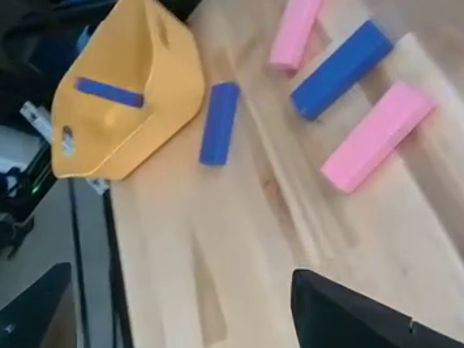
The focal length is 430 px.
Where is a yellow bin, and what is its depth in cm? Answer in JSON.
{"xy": [138, 56], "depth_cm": 51.2}
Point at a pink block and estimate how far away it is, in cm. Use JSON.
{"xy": [403, 107], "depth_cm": 26.1}
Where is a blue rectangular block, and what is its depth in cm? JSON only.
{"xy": [86, 85], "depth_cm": 50.5}
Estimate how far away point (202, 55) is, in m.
0.457
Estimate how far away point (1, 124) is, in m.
2.949
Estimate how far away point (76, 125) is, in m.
0.551
